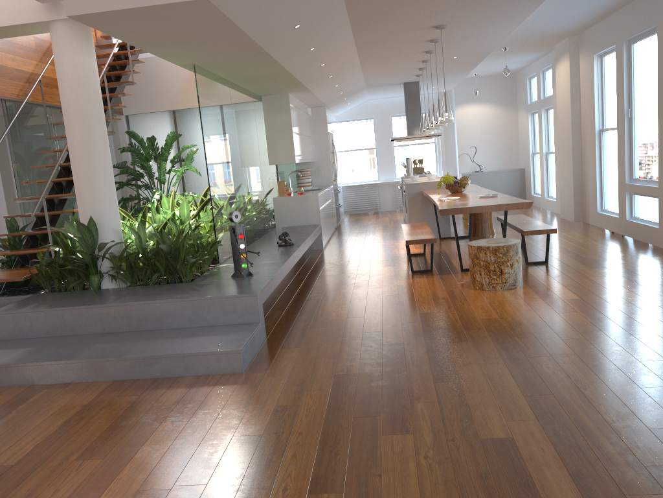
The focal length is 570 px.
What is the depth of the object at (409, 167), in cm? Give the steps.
Edges: (408, 157), (410, 177)
Real size ≈ 35.6 cm
Size in pixels = √((410 − 408)² + (177 − 157)²) = 20 px
Depth = focal length × real size / size in pixels = 570 × 35.6 / 20 = 1014.6 cm
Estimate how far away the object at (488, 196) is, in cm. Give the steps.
Edges: (478, 196), (498, 195)
Real size ≈ 21.9 cm
Size in pixels = √((498 − 478)² + (196 − 195)²) = 20 px
Depth = focal length × real size / size in pixels = 570 × 21.9 / 20 = 624.1 cm
